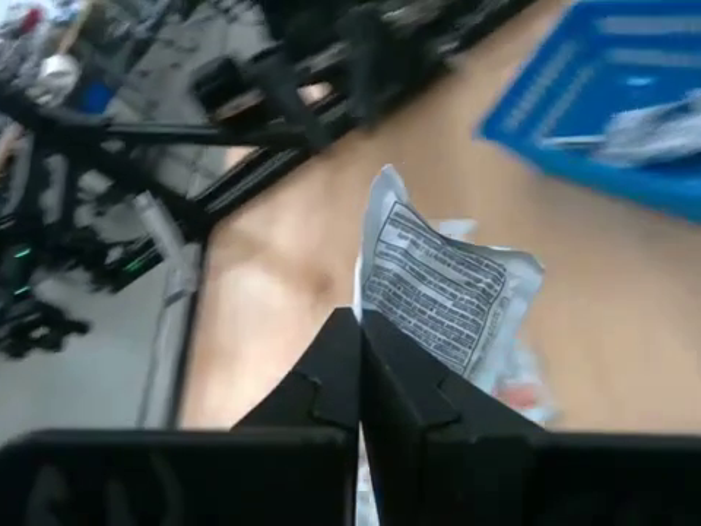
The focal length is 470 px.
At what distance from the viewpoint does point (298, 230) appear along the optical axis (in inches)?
21.28

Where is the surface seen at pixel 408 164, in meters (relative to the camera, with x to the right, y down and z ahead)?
(0.055, -0.095, 0.464)

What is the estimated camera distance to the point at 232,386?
48.7 cm

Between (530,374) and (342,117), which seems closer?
(530,374)

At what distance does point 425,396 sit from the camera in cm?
6.9

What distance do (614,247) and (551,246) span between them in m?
0.037

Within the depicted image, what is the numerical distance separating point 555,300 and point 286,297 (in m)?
0.271

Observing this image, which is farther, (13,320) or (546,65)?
(13,320)

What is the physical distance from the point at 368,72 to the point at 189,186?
47.8 cm

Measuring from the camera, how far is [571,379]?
283 millimetres

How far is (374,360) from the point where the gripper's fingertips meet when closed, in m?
0.024

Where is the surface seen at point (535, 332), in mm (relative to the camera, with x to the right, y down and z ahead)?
(116, 44, 308)

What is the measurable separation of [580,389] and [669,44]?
0.220m

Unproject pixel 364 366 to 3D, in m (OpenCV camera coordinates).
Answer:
(0.002, 0.019, 0.088)

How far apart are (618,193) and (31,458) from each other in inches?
13.06

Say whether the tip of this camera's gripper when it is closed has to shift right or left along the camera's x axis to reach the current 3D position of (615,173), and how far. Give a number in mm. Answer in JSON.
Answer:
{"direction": "right", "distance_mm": 142}

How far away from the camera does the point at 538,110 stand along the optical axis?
348mm

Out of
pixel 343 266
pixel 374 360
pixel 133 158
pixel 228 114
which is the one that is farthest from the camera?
pixel 133 158

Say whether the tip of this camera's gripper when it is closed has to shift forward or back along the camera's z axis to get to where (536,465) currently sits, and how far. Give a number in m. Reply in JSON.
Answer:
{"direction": "back", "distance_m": 0.074}

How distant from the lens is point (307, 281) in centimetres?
48.4

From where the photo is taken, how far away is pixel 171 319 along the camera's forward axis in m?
0.641

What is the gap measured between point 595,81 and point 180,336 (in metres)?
0.522

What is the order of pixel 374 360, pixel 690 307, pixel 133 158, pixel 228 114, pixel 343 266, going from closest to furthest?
1. pixel 374 360
2. pixel 690 307
3. pixel 228 114
4. pixel 343 266
5. pixel 133 158

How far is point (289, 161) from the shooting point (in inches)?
23.71

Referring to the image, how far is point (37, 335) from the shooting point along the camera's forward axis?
2.159 ft

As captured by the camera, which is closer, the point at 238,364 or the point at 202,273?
the point at 238,364

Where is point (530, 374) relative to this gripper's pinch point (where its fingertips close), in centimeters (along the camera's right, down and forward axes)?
(10.7, 4.9, 18.5)
